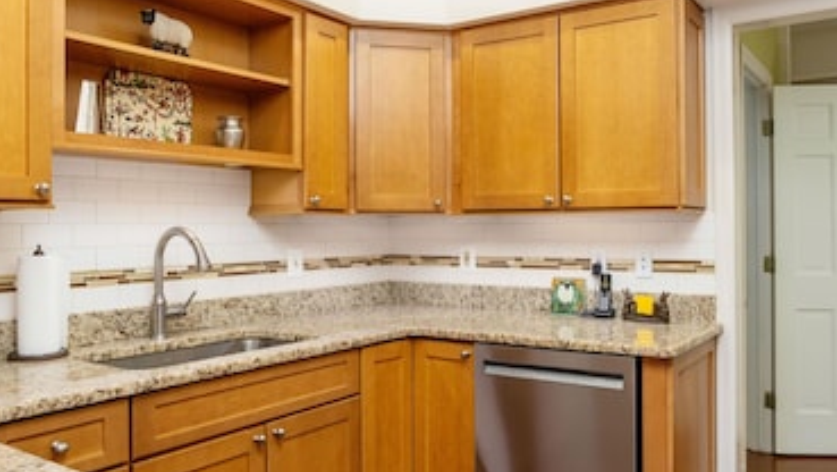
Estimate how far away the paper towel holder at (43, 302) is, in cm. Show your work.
Edges: (42, 246), (34, 360)
Physical size ≈ 34.3 cm
Size in pixels = √((42 − 34)² + (360 − 246)²) = 114 px
Focal length ≈ 690 px
Depth = focal length × physical size / size in pixels = 690 × 34.3 / 114 = 207.6 cm
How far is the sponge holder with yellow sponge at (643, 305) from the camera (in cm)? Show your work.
Edges: (622, 307), (669, 307)
Physical size ≈ 19.2 cm
Size in pixels = 669 − 622 = 47 px
Depth = focal length × physical size / size in pixels = 690 × 19.2 / 47 = 281.9 cm
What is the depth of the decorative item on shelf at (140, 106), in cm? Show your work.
Edges: (99, 106), (193, 106)
Physical size ≈ 33.5 cm
Size in pixels = 193 − 99 = 94 px
Depth = focal length × physical size / size in pixels = 690 × 33.5 / 94 = 245.9 cm
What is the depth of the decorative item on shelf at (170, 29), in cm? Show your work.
Edges: (141, 24), (193, 38)
Physical size ≈ 18.8 cm
Size in pixels = √((193 − 141)² + (38 − 24)²) = 54 px
Depth = focal length × physical size / size in pixels = 690 × 18.8 / 54 = 240.2 cm
